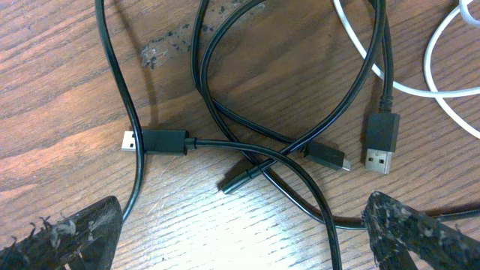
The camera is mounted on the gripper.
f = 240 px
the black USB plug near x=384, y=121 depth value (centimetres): 13
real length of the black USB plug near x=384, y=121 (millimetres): 32
